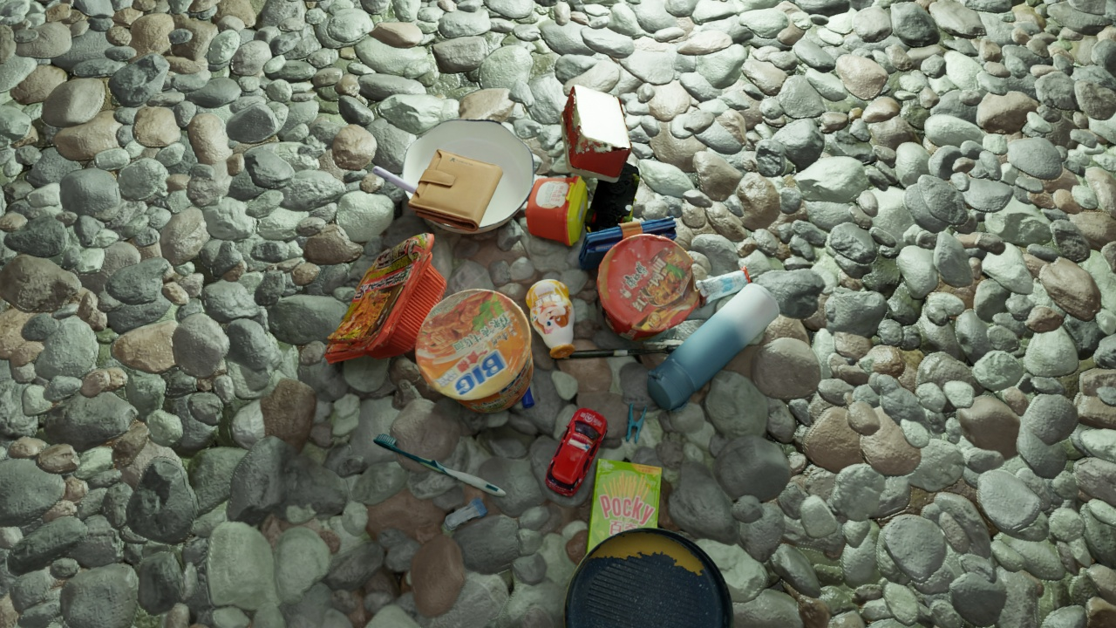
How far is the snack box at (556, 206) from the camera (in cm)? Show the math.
Edge pixels: (567, 176), (568, 246)
Physical span ≈ 10.5 cm
Apparent span = √((568 - 567)² + (246 - 176)²) = 70 px
Focal length ≈ 800 px
Depth = focal length × physical span / apparent span = 800 × 10.5 / 70 = 120.0 cm
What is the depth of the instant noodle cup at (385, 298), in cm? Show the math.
Edge pixels: (426, 233), (355, 358)
Physical span ≈ 19.5 cm
Apparent span = √((426 - 355)² + (358 - 233)²) = 144 px
Depth = focal length × physical span / apparent span = 800 × 19.5 / 144 = 108.3 cm
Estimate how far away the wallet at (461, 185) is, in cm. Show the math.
Edge pixels: (469, 158), (440, 223)
Physical span ≈ 10.4 cm
Apparent span = √((469 - 440)² + (223 - 158)²) = 71 px
Depth = focal length × physical span / apparent span = 800 × 10.4 / 71 = 117.2 cm
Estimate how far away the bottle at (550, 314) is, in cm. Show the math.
Edge pixels: (543, 279), (561, 358)
Physical span ≈ 11.3 cm
Apparent span = √((561 - 543)² + (358 - 279)²) = 81 px
Depth = focal length × physical span / apparent span = 800 × 11.3 / 81 = 111.6 cm
